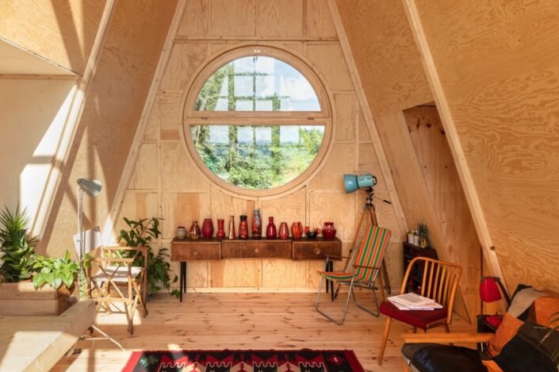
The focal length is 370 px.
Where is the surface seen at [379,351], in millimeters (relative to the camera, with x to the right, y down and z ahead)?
(914, 1528, 3429)

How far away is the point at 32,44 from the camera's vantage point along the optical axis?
240cm

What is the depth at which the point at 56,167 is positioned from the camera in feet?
10.2

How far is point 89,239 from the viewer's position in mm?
4062

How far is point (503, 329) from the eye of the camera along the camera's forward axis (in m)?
2.51

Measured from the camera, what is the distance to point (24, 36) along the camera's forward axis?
2312 millimetres

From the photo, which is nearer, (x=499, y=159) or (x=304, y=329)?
(x=499, y=159)

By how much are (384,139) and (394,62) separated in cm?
130

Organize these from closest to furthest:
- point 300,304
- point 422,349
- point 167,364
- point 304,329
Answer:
point 422,349 → point 167,364 → point 304,329 → point 300,304

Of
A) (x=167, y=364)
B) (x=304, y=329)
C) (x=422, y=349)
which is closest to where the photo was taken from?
(x=422, y=349)

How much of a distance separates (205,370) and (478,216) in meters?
2.51

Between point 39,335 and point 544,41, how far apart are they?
343cm

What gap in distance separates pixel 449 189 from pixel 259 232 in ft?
7.50

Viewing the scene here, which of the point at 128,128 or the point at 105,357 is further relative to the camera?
the point at 128,128

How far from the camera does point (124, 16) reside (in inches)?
133

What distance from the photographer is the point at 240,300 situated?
4.67 metres

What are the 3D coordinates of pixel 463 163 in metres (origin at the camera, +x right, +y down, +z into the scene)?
(1.40, -0.17, 2.94)

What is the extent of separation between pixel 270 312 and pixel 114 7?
11.4 feet

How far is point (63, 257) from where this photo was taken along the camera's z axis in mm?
3663

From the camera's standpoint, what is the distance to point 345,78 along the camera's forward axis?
16.4 ft

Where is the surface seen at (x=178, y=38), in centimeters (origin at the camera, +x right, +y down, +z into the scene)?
(-133, -193, 483)

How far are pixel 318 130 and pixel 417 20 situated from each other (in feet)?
7.58

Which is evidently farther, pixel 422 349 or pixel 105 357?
pixel 105 357
